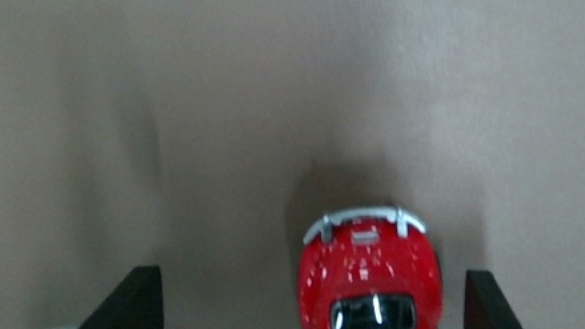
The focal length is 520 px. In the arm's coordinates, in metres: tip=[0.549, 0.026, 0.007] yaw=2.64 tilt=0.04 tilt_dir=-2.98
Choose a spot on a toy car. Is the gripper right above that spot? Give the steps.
Toy car: at (371, 315)
Where the gripper would land: (318, 282)
Error right in the image ≈ 0.014 m
Error up in the image ≈ 0.003 m
Image right, in the arm's axes = (cos(yaw), sin(yaw)) = (cos(2.64), sin(2.64)) = (-0.877, 0.481)
Image up, in the arm's axes = (-sin(yaw), cos(yaw)) = (-0.481, -0.877)
Move = error right × image right + error up × image up = 0.014 × (-0.877, 0.481) + 0.003 × (-0.481, -0.877) = (-0.014, 0.004) m
Goal = tip + move = (0.549, 0.026) + (-0.014, 0.004) = (0.535, 0.030) m
Distance to move = √((-0.014)² + 0.004²) = 0.015 m
Lined up (within 0.02 m)? 0.015 < 0.02, so yes
